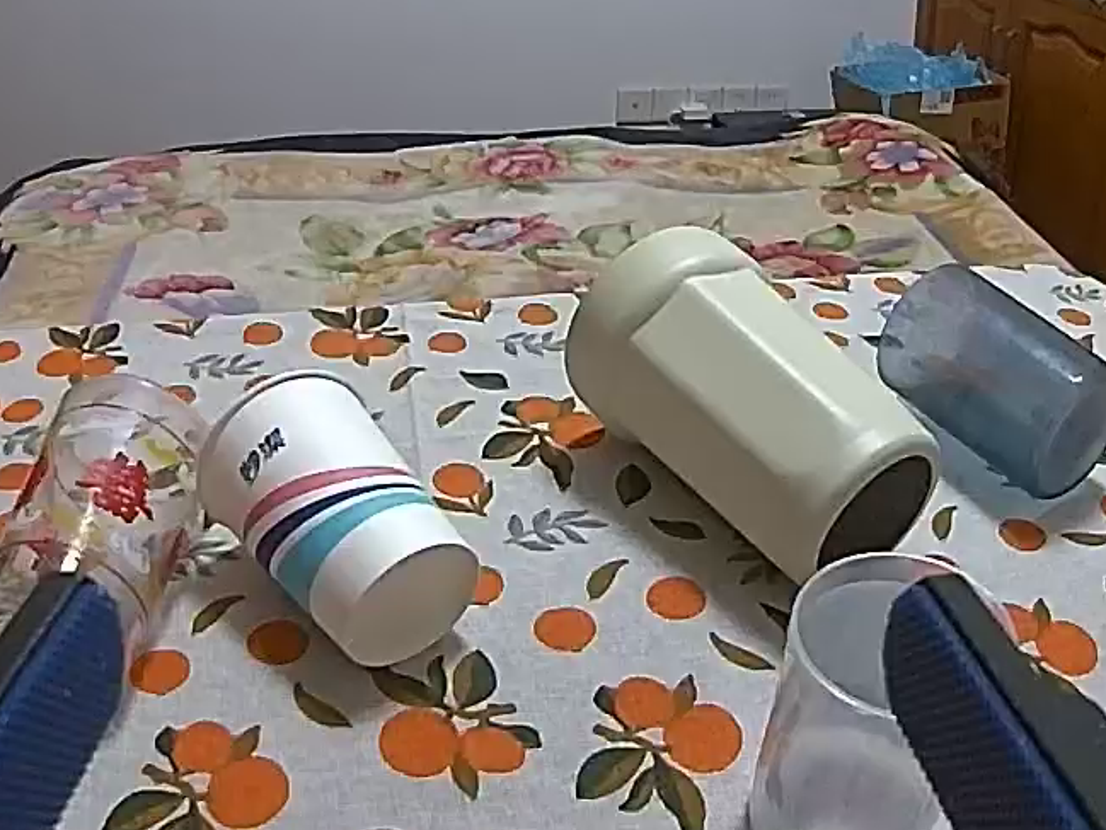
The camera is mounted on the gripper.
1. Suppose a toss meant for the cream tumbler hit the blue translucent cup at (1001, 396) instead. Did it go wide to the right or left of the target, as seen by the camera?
Right
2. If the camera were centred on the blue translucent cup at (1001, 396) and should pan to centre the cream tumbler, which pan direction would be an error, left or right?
Right
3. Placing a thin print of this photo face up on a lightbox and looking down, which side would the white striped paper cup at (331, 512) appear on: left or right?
Left
